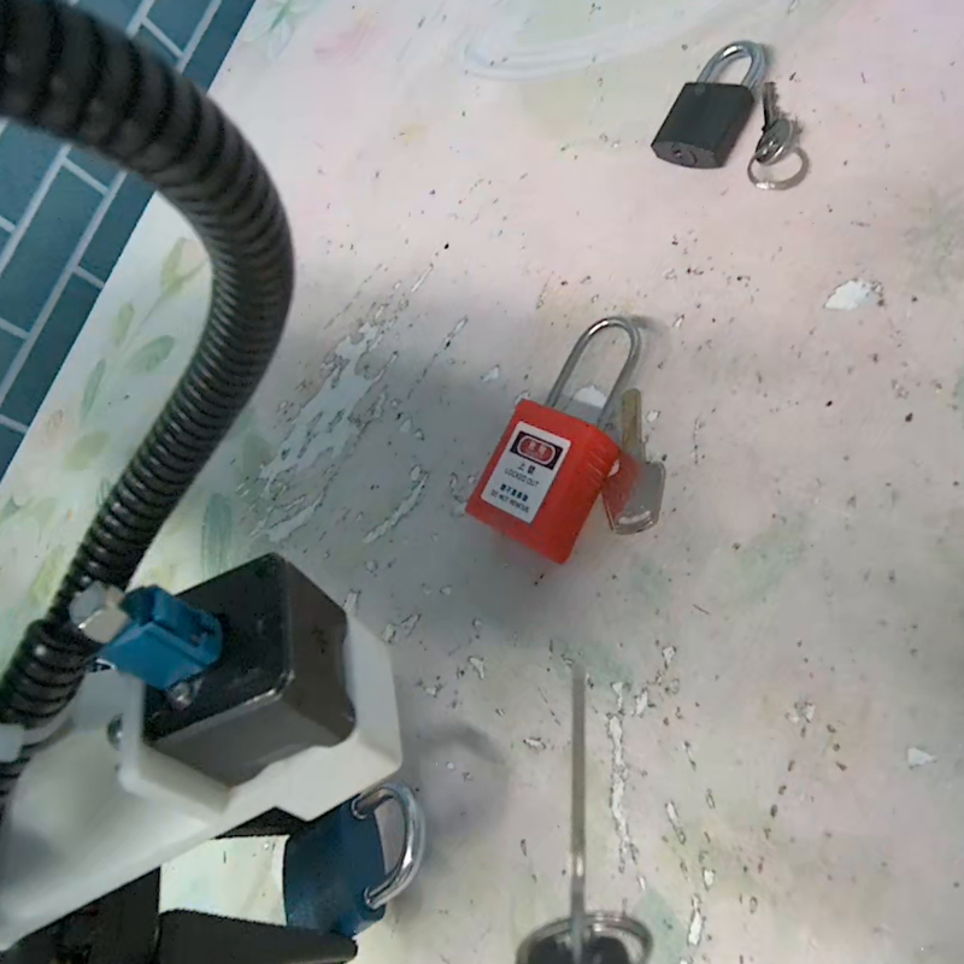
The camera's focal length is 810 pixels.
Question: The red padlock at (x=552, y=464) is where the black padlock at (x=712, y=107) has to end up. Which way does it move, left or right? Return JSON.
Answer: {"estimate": "left"}

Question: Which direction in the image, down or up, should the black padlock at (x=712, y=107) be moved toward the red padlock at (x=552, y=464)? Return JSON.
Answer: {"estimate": "down"}

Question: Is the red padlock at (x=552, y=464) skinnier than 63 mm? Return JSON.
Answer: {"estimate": true}

